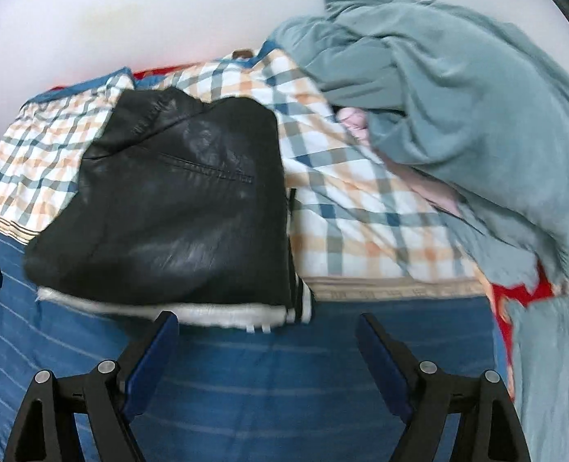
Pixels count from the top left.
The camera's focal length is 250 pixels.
What's nearer the camera in this picture, the point at (227, 74) or the point at (114, 323)? Reply in plain English.
Between the point at (227, 74) and the point at (114, 323), the one closer to the camera is the point at (114, 323).

Find the distance between the point at (347, 309) and the camera. Reply in plain English.
The point at (347, 309) is at a depth of 0.331 meters.

What is the Euclidean distance between the point at (347, 309) and the point at (103, 197)? Reply in plain English.
Measured in 3D, the distance from the point at (347, 309) to the point at (103, 197) is 0.333 meters.

For this image, is the point at (385, 43) less than 0.2 meters away from the camera?
No.

